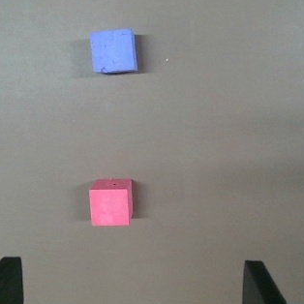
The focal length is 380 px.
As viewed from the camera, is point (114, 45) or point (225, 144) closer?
point (114, 45)

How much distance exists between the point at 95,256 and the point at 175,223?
155 mm

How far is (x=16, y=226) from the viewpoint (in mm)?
668

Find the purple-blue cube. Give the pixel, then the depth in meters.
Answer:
(114, 50), 0.546 meters

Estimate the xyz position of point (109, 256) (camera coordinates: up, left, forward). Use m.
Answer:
(-0.186, 0.074, 0.671)

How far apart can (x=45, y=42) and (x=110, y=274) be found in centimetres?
41.6

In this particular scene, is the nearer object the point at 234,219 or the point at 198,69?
the point at 198,69

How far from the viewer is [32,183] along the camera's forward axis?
0.65 m

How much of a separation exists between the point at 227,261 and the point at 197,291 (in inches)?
3.11

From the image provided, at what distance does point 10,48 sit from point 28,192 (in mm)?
245

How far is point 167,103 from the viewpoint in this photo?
61.6 centimetres

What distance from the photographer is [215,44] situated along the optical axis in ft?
1.95

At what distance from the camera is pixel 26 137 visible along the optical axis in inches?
25.08

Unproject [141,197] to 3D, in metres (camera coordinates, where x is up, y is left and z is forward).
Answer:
(-0.077, 0.017, 0.648)

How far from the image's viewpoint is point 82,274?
68.0 cm

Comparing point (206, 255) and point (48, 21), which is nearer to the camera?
point (48, 21)

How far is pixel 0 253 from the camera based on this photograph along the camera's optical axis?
0.68m

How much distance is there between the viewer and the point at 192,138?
0.62 metres

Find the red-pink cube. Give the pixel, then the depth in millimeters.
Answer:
(110, 202), 591 millimeters
